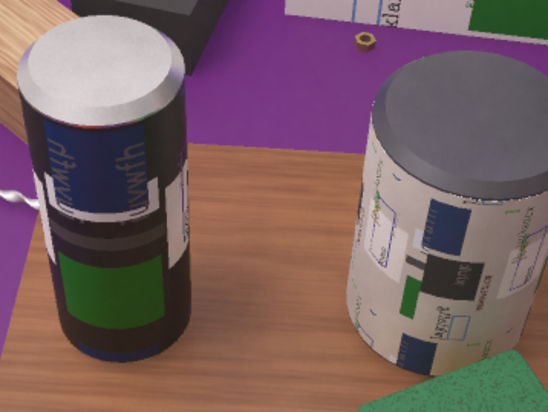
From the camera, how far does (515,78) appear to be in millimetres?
388

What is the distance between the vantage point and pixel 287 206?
0.492 metres

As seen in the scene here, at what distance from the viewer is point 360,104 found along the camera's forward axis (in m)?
0.543

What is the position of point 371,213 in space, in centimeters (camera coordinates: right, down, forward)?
(3.5, 0.3, 39.3)

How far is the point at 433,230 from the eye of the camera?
36.9 centimetres

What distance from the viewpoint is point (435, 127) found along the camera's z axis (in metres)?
0.369

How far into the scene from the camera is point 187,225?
15.79 inches

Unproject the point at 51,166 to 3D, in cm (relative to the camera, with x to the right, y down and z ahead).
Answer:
(-7.2, -1.3, 35.3)

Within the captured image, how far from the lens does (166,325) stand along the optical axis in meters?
0.419

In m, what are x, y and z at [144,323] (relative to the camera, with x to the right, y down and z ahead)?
(-0.048, 0.044, 0.411)

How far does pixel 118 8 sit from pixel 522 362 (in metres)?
0.261

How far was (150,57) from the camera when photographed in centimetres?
35.0

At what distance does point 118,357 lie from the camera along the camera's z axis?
1.387 feet
